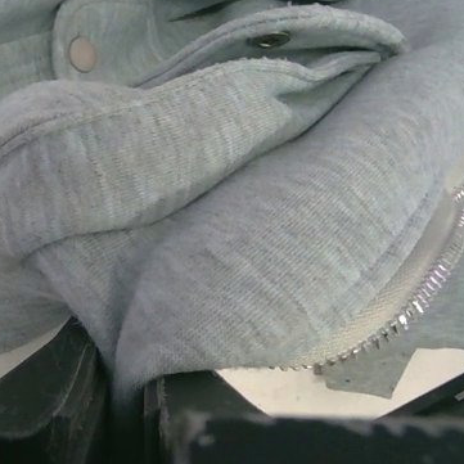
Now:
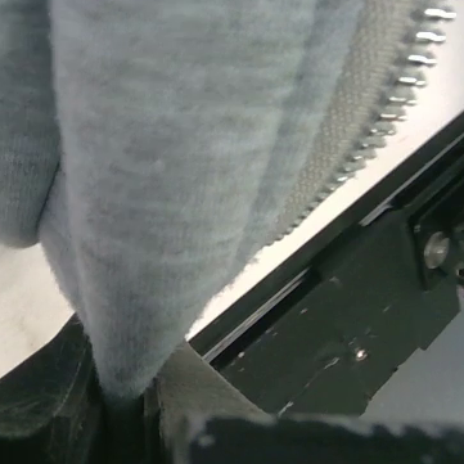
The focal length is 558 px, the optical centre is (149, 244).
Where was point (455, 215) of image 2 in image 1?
out of view
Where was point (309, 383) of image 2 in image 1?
out of view
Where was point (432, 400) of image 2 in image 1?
out of view
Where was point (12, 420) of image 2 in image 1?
on the gripper
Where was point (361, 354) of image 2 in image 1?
out of view
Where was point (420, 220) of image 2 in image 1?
out of view
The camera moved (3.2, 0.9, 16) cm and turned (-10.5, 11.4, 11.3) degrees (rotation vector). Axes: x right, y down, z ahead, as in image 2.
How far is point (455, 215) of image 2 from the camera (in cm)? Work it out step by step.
Same point in image 1: out of view, so can't triangulate
Depth ~ 44.2 cm
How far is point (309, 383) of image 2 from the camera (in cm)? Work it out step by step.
Same point in image 1: out of view, so can't triangulate
Depth ~ 38.5 cm
